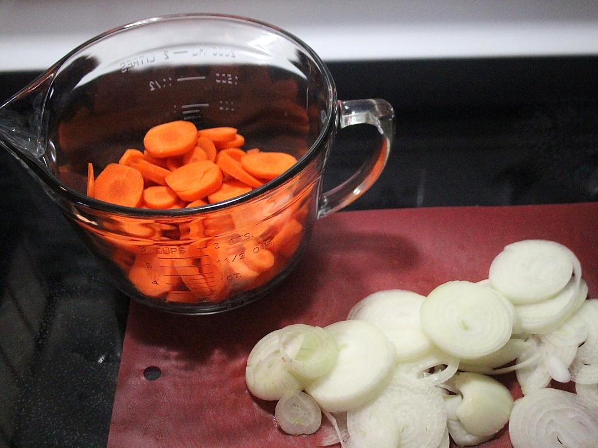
Question: What is the Euclidean distance between the measuring cup handle near [373, 162] and the sliced onion near [465, 319] in cm? Use a full sentence.
Answer: The actual distance between the measuring cup handle near [373, 162] and the sliced onion near [465, 319] is close to 12.8 centimeters.

Question: How broad is the sliced onion near [465, 319] in cm? Use a full sentence.
Answer: The width across the sliced onion near [465, 319] works out to 6.2 centimeters.

Question: Need to know how long the sliced carrot near [195, 179] is before moving on. Report lengths in cm. Use a full sentence.
Answer: From one end to the other, the sliced carrot near [195, 179] is roughly 3.7 centimeters.

Question: If you measured from the camera, would the measuring cup handle near [373, 162] or the glass pitcher rim near [227, 202] be closer? Use a full sentence.
Answer: In this photo, of the measuring cup handle near [373, 162] and the glass pitcher rim near [227, 202], the one closer to the camera is the glass pitcher rim.

